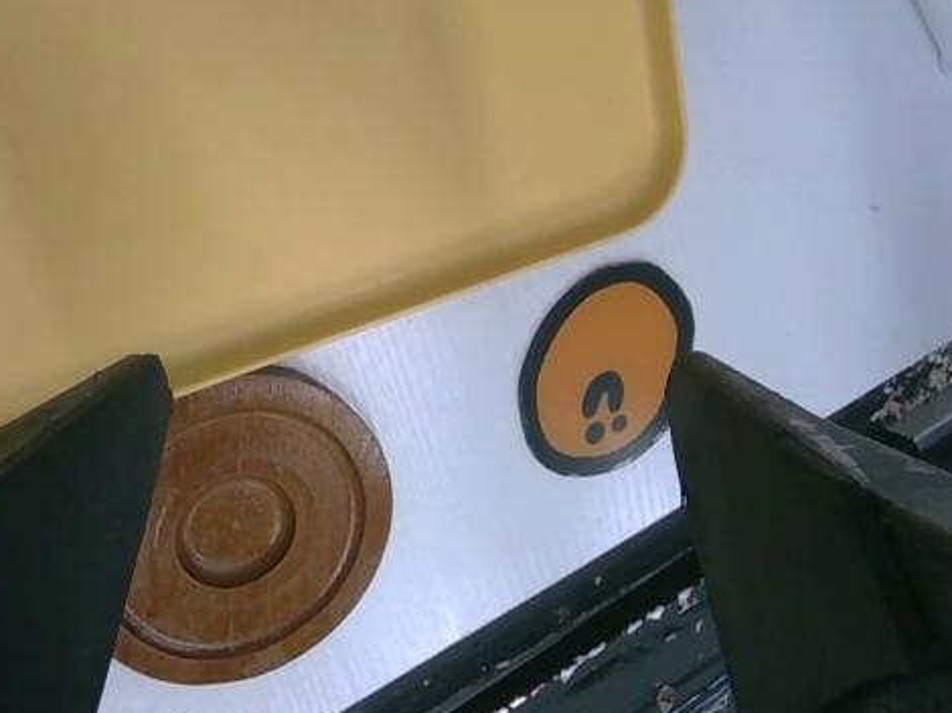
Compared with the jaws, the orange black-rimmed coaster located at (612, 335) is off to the right.
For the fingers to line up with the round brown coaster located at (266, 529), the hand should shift 5.3 centimeters to the left.
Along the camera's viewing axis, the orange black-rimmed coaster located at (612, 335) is 35.4 centimeters out.
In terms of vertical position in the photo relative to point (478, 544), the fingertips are further up.
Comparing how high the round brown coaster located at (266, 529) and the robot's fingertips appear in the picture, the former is lower.
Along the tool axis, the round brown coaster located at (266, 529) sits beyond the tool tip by 3.9 centimeters.
